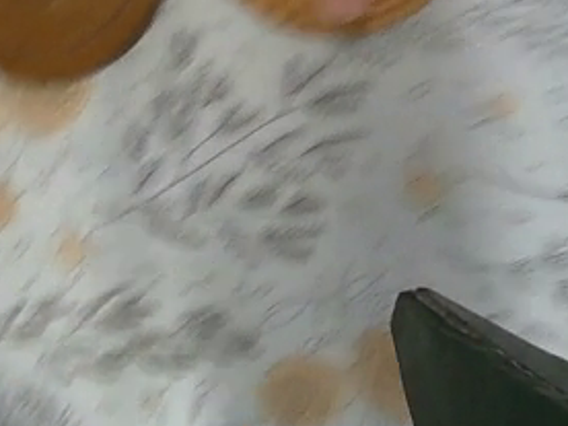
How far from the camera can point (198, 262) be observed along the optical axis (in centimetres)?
31.2

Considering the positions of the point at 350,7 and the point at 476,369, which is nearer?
the point at 476,369

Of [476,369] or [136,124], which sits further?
[136,124]

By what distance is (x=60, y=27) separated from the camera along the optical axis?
0.319 metres

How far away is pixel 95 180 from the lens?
0.319m

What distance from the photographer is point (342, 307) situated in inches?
12.05

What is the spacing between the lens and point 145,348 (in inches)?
12.16

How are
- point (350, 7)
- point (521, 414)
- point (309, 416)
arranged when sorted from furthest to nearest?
1. point (309, 416)
2. point (350, 7)
3. point (521, 414)

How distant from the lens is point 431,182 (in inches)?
12.21

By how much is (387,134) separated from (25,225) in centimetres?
14.8

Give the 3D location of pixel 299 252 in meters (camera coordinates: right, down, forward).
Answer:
(0.005, 0.015, 0.310)

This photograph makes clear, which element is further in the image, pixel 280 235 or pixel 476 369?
pixel 280 235

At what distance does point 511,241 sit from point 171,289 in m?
0.127

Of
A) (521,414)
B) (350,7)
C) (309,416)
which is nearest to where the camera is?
(521,414)

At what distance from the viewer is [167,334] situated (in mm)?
309

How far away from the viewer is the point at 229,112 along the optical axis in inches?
12.55

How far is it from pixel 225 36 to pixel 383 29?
62mm

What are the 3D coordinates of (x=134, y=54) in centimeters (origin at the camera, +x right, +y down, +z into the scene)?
(-6.1, -6.5, 32.5)

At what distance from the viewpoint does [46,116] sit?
324mm

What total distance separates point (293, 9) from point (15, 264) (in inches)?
5.93

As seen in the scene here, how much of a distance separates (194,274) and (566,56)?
161mm

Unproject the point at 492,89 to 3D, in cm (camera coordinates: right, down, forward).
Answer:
(7.7, -4.6, 31.3)

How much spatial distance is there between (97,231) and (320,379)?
0.339 ft
